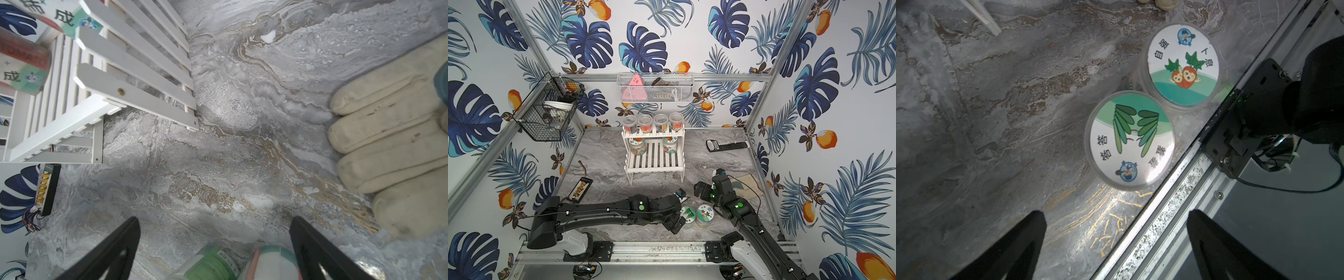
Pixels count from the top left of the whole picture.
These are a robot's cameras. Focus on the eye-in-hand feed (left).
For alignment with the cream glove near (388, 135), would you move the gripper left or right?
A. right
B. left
A.

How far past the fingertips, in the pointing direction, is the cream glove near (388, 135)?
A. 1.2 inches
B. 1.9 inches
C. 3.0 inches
C.

